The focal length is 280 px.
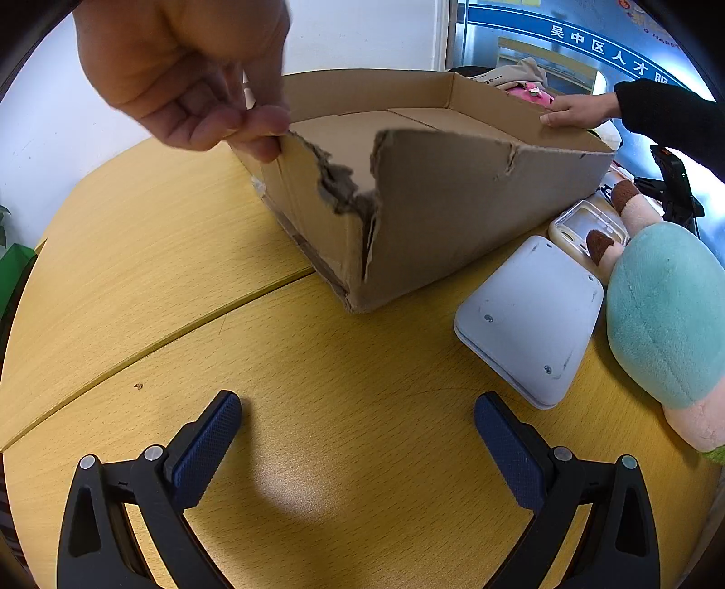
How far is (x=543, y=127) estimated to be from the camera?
11.78 inches

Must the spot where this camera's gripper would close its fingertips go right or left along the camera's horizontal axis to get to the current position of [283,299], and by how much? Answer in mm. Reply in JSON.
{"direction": "left", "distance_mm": 41}

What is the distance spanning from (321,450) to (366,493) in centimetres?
2.6

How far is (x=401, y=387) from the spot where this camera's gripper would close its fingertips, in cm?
2.2

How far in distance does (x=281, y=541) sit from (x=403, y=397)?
8.3 centimetres

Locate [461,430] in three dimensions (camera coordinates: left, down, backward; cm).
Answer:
(-4.6, 5.1, -10.9)

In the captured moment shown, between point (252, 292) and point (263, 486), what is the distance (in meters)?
0.105

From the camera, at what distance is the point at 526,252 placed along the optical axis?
5.63 inches

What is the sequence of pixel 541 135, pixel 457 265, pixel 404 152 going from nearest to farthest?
1. pixel 404 152
2. pixel 457 265
3. pixel 541 135

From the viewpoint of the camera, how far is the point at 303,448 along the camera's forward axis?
0.346ft

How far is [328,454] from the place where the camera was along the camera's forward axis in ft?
0.342

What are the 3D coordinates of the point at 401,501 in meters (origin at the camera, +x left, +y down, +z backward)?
(-0.018, 0.075, -0.092)

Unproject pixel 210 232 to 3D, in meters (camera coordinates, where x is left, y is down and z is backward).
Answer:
(0.115, -0.063, -0.190)

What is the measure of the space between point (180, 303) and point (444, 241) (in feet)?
0.509

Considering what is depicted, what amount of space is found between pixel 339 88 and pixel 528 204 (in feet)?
1.131

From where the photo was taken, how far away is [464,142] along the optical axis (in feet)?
0.242

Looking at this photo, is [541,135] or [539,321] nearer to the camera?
[539,321]

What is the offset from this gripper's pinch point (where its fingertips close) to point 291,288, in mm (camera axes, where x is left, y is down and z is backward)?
(37, -48, -24)

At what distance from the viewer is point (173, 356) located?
0.128 m

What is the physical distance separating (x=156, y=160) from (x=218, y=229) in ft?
1.134

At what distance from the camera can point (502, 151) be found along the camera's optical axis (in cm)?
8.5

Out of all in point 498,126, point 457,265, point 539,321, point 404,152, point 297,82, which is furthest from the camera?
point 498,126

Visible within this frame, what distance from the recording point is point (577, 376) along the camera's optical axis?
0.120 m

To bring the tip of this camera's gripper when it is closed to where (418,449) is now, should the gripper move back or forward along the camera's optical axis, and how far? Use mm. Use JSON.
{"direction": "back", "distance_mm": 26}

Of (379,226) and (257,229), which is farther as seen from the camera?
(257,229)

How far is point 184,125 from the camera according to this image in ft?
0.273
